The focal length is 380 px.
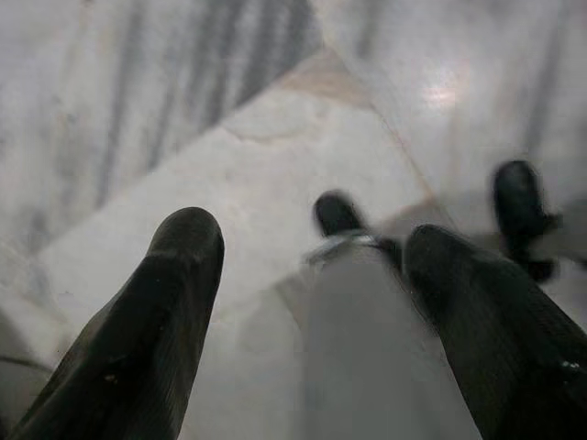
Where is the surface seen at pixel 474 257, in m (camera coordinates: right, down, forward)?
(0.037, 0.008, 0.078)

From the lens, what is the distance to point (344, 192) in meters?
0.615

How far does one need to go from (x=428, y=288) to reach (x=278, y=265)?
1.836ft

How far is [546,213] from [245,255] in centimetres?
48.8

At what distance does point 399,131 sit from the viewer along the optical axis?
59.2 cm

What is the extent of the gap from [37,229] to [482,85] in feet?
2.713

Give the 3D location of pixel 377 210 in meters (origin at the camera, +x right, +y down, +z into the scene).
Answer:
(0.133, -0.016, 0.611)

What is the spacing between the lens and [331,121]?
1.987 ft

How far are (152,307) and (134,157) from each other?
0.671 metres

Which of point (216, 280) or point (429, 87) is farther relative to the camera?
point (429, 87)

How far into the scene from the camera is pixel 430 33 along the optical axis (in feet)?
1.875

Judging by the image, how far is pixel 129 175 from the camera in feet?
2.194

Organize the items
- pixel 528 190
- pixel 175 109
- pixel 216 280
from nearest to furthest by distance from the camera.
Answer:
pixel 216 280 → pixel 528 190 → pixel 175 109

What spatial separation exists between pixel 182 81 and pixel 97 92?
0.533 ft

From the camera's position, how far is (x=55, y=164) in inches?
27.14

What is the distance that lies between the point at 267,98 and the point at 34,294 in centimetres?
59.0

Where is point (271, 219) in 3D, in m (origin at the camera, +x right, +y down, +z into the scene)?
(-0.043, -0.001, 0.638)

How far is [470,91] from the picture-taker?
0.573m

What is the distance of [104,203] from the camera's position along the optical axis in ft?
2.235

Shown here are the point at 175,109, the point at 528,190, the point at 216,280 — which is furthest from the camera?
the point at 175,109

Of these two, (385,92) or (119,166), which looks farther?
(119,166)

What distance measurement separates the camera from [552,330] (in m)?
0.060
